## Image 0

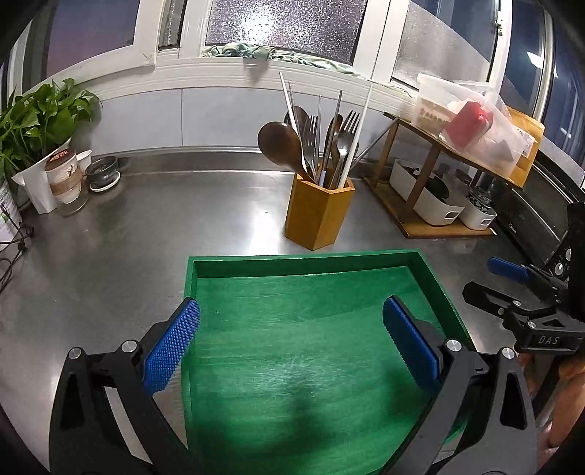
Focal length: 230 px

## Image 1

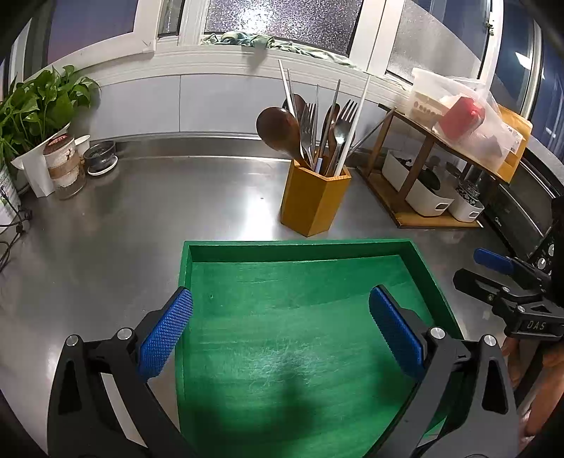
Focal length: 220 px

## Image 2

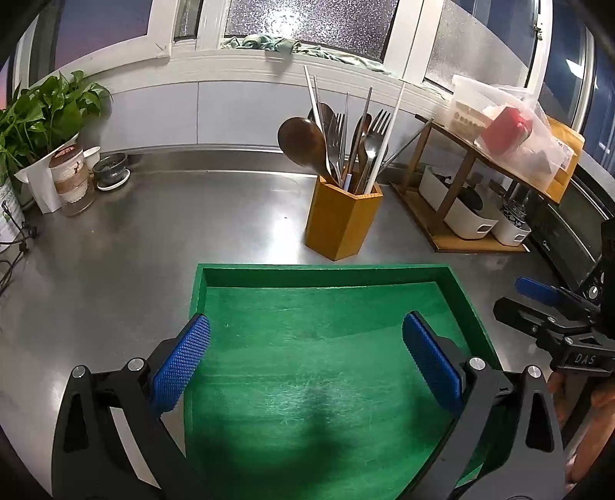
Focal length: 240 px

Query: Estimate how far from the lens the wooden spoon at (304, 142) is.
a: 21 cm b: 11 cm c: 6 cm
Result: a
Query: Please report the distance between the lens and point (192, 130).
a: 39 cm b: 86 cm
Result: a
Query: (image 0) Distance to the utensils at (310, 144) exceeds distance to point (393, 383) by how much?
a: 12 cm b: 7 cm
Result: a
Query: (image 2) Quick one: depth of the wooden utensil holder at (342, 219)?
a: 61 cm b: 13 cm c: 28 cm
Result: c
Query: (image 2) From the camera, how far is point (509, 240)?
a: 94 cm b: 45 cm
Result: b
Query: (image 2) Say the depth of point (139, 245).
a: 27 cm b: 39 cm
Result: a
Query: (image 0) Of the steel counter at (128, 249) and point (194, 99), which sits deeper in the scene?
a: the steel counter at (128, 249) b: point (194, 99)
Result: b
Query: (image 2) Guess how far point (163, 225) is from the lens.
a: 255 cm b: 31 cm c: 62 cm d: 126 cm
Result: b
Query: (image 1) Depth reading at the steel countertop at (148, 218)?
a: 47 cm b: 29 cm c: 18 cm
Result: b
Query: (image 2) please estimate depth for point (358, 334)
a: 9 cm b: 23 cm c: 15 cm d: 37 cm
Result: b
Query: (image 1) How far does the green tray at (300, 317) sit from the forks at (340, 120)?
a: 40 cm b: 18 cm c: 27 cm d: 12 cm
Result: c
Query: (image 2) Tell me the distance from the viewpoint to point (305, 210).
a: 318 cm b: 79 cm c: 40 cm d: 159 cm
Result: c
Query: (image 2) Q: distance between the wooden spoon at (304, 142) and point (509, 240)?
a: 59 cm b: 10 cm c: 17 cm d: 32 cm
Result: a
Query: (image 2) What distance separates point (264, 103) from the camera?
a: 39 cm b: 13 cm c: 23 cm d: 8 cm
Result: a
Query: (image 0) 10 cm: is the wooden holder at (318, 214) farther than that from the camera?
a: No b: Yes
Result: b
